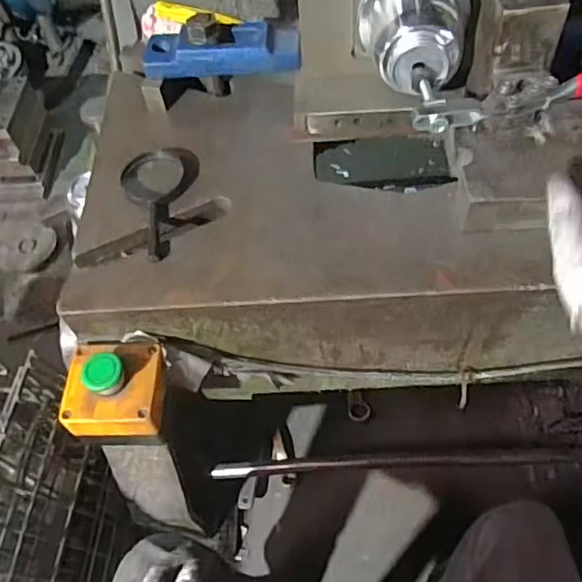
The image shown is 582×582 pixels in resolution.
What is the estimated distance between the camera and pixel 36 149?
5.041 feet

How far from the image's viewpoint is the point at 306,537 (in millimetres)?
1082

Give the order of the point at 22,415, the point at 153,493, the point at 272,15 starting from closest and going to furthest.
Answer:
the point at 272,15 < the point at 22,415 < the point at 153,493

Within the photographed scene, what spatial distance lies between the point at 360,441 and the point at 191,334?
0.752 m

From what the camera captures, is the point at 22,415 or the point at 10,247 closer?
the point at 22,415

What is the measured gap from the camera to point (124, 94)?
0.605 metres

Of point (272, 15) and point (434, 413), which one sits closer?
point (272, 15)

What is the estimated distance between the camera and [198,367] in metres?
0.517

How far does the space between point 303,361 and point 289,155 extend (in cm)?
20.5

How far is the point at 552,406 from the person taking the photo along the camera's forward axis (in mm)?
883

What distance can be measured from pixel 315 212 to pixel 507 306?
0.612ft

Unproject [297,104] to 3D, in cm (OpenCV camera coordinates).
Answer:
(0.6, -18.2, 55.1)

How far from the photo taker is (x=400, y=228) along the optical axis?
1.646ft

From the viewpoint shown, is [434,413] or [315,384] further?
[434,413]

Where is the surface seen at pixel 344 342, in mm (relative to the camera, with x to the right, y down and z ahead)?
(51, 49, 537)

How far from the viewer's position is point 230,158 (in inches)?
22.23

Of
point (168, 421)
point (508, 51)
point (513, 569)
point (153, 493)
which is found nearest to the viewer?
point (508, 51)

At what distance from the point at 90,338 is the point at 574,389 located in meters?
0.636

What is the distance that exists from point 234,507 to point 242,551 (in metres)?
0.080

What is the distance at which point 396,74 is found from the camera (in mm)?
447

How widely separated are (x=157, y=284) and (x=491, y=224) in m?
0.291

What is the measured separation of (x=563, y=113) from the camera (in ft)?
1.612

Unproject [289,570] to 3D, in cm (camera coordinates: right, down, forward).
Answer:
(-0.2, 52.1, 105.2)
